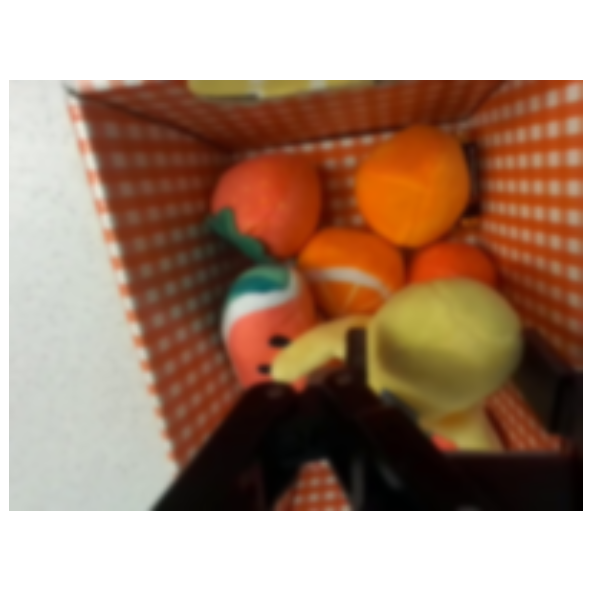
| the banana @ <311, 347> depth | 19.2 centimeters |
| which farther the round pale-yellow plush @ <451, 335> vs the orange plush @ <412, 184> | the orange plush |
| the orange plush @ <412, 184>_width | 5.8 centimeters |
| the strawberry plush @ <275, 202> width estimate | 4.6 centimeters |
